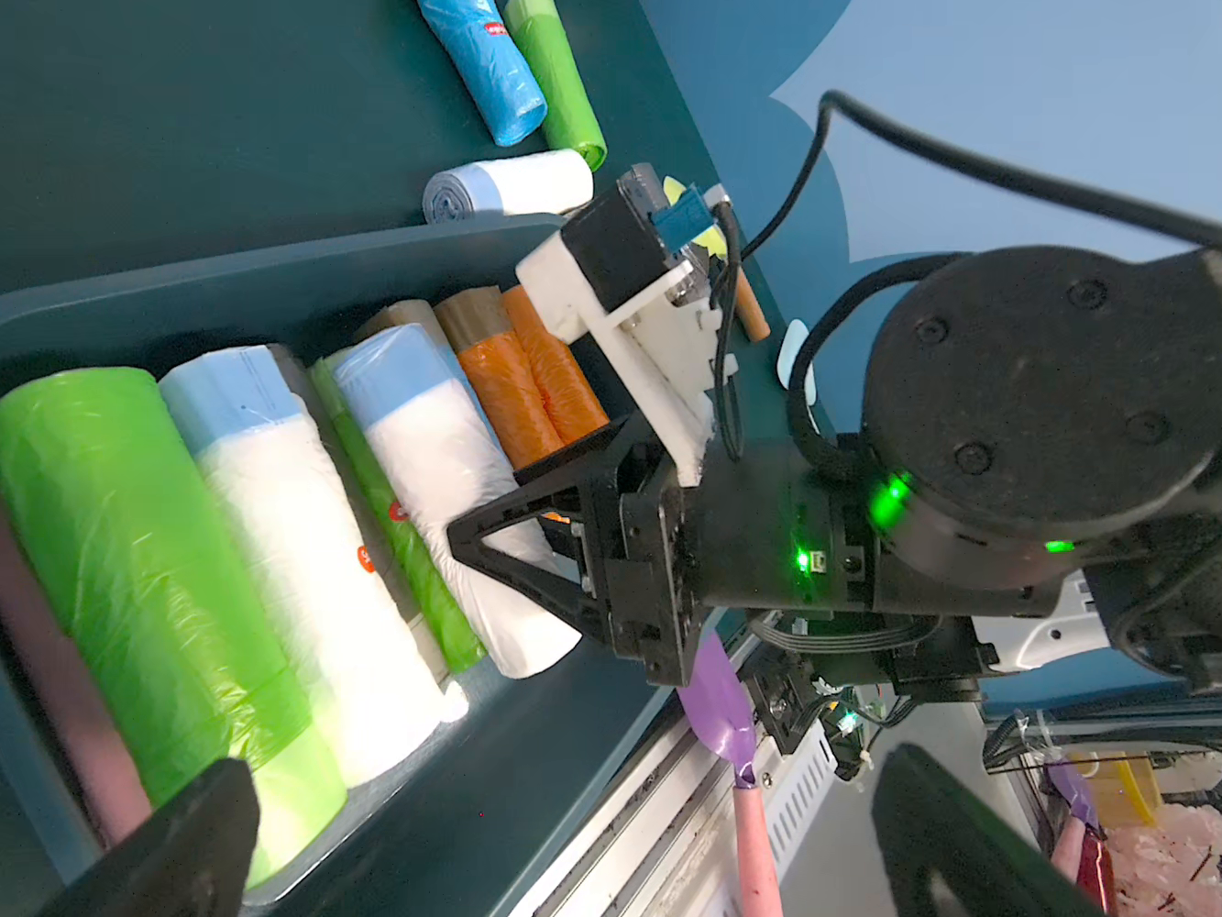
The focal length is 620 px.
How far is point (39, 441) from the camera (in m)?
0.166
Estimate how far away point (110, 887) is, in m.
0.067
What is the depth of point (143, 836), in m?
0.073
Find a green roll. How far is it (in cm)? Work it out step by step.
Pixel: (139, 565)
Edges: (45, 378), (292, 858)
Size in pixels = sqrt((292 - 45)**2 + (858 - 378)**2) = 540 px
Actual size ~ 14.2 cm
Depth = focal length * actual size / size in pixels = 620 * 14.2 / 540 = 16.3 cm
